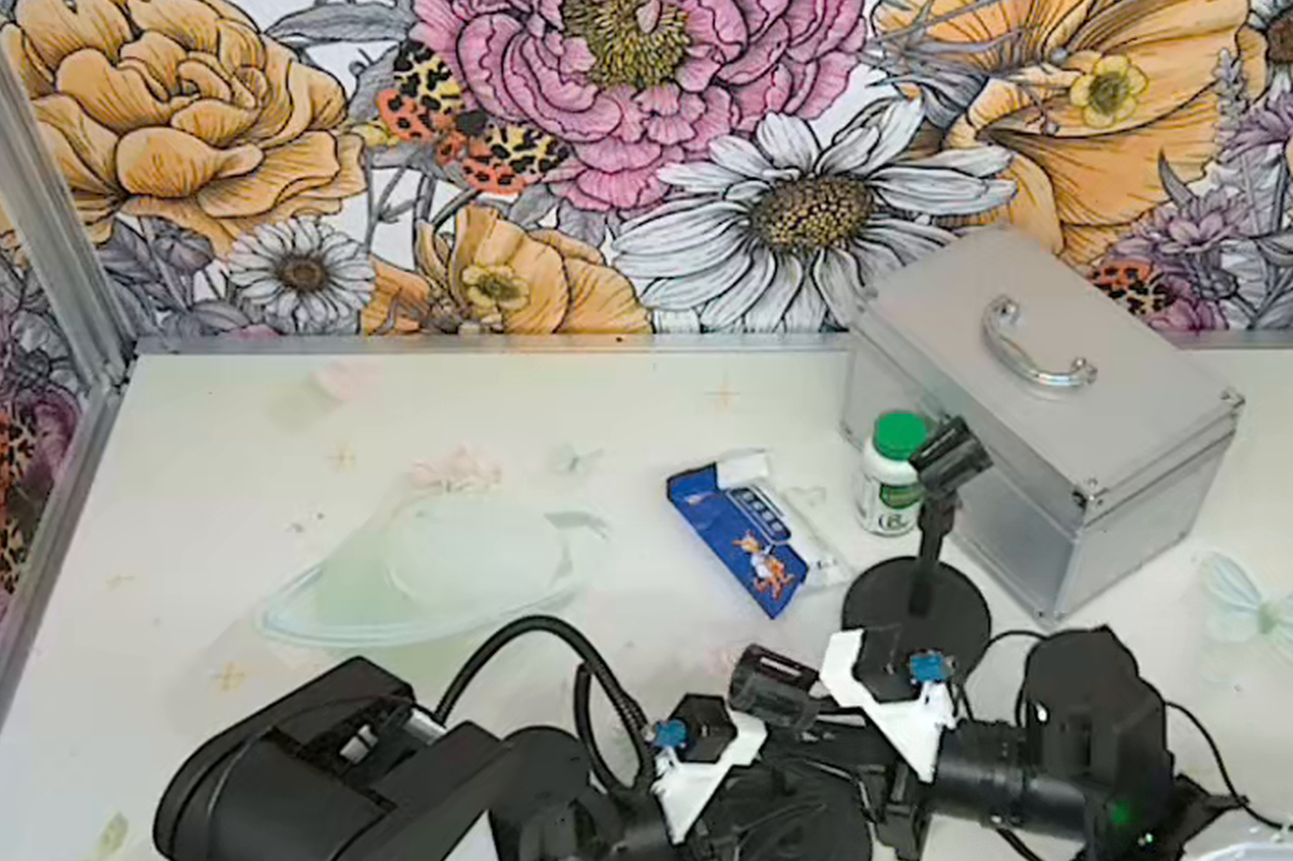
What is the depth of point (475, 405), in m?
1.209
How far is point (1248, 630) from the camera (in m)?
1.057
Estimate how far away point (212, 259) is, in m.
1.210
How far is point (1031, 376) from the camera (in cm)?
99.9
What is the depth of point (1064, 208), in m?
1.172
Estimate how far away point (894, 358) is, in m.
1.048
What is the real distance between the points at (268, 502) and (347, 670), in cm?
54.7
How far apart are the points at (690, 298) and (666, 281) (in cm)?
3.1
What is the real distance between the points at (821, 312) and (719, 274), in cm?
10.3
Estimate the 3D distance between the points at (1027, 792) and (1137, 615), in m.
0.363
